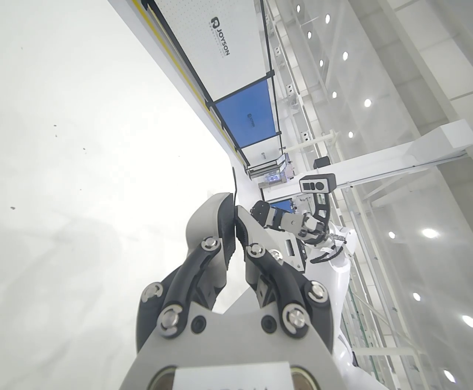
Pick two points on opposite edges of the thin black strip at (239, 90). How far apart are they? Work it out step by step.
Real span ≈ 79.4 cm
Endpoints: (212, 105), (273, 72)
Span in the image = √((273 − 212)² + (105 − 72)²) = 69 px
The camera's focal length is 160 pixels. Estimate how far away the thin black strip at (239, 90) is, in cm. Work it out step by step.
Distance from the camera = focal length × real span ÷ span in the image = 160 × 79.4 ÷ 69 = 184.1 cm
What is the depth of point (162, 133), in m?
0.34
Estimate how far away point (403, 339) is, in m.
3.29
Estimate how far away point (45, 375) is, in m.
0.12
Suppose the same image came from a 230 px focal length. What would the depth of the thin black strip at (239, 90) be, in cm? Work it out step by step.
Distance from the camera = focal length × real span ÷ span in the image = 230 × 79.4 ÷ 69 = 264.7 cm
